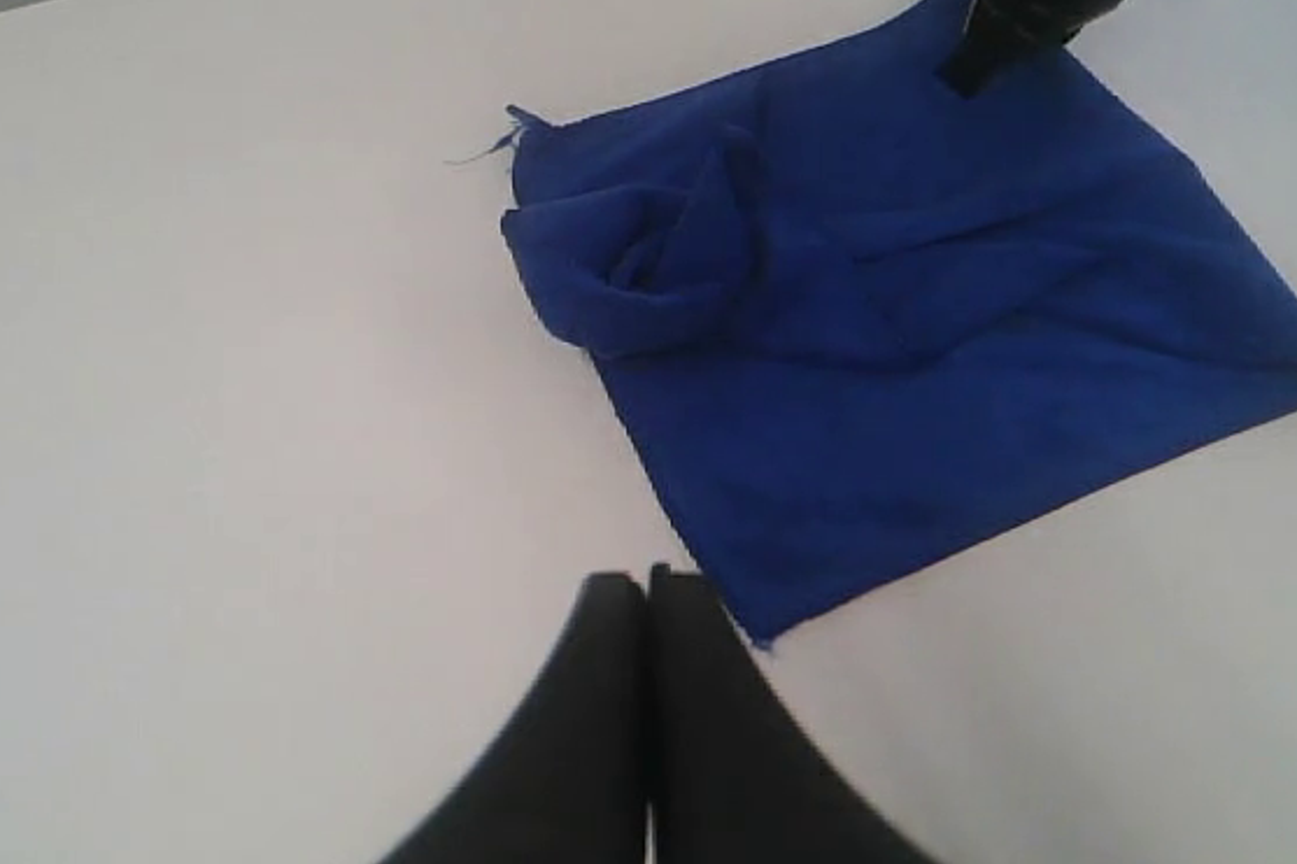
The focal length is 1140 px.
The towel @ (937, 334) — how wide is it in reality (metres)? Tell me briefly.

Roughly 0.294 metres.

